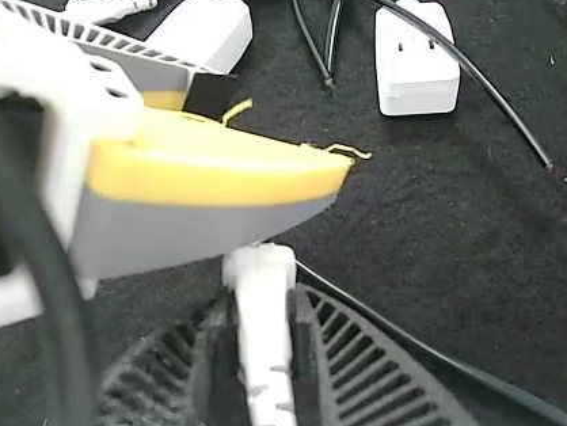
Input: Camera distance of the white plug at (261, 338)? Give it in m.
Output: 0.117
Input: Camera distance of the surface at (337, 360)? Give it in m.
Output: 0.104
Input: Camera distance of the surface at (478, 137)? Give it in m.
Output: 0.232
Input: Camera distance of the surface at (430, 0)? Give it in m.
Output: 0.277
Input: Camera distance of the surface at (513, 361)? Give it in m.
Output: 0.185
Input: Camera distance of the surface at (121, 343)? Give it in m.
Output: 0.202
